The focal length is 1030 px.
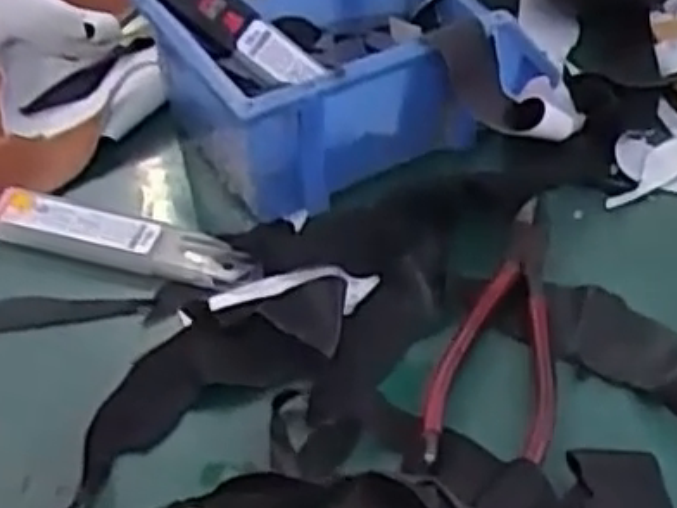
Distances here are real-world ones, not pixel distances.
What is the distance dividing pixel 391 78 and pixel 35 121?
0.191m

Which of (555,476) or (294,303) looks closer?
(555,476)

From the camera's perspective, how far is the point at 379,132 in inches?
19.67

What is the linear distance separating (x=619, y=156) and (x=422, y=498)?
21.8 centimetres

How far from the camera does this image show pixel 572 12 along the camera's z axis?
23.39 inches

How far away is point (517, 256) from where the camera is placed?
467 millimetres

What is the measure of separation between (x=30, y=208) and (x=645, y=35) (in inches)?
13.56

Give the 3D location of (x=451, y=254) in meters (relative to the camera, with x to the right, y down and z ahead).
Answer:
(0.052, 0.000, 0.474)

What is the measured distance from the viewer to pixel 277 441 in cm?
41.5

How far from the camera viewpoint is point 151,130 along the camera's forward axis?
22.11 inches

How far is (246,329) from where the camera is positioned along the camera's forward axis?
447 mm

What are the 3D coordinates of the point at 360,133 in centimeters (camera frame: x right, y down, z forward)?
(1.1, -5.6, 49.4)

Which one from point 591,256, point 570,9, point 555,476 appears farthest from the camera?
point 570,9

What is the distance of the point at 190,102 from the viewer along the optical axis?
1.749 ft

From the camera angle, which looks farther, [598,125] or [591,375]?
[598,125]

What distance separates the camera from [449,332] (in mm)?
452

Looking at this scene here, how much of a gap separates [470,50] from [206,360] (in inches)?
7.27

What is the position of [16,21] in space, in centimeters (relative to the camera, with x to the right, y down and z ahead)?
(-16.7, -12.1, 57.7)

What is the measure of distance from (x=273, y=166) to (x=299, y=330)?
92mm

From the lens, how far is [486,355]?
453mm

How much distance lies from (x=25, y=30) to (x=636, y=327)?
351 millimetres

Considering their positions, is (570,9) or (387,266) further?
(570,9)

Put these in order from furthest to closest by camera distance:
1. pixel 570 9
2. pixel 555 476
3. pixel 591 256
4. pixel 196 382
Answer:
pixel 570 9 > pixel 591 256 > pixel 196 382 > pixel 555 476
